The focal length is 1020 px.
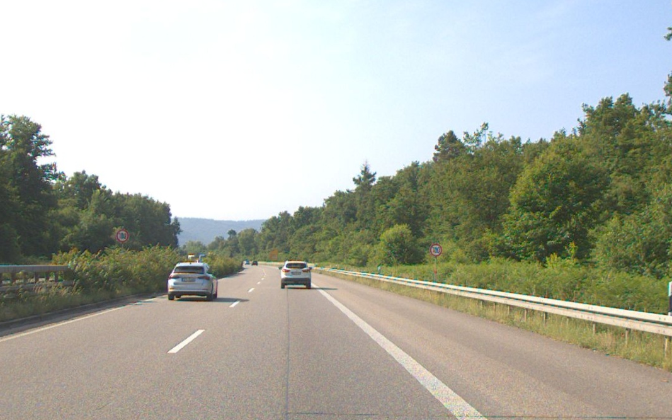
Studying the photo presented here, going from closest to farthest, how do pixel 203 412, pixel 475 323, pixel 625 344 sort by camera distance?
pixel 203 412, pixel 625 344, pixel 475 323

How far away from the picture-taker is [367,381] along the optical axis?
13267 mm

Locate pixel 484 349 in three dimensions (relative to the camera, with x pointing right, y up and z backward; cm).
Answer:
(275, -244, -1872)

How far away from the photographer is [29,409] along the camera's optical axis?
1054 cm

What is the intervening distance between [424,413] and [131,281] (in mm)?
35536

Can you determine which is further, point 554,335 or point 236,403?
point 554,335

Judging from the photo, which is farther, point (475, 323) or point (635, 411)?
point (475, 323)

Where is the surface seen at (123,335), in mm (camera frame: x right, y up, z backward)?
(-4453, -2495, -21075)

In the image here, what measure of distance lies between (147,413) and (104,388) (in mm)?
2121

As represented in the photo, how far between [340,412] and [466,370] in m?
4.75

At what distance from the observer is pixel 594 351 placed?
736 inches

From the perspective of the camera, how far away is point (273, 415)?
10284mm

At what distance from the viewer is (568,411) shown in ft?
35.5

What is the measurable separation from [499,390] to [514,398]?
68 centimetres

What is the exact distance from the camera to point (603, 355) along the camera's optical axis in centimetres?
1774

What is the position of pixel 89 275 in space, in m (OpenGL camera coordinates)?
(-8.54, -2.16, -35.00)

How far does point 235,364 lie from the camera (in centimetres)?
1538

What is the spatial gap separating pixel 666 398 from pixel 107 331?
45.3ft

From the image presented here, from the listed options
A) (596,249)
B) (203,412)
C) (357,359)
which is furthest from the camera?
(596,249)

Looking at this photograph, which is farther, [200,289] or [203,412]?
[200,289]

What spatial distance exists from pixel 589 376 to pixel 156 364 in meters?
6.33

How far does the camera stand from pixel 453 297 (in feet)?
121

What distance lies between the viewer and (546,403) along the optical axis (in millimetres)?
11460
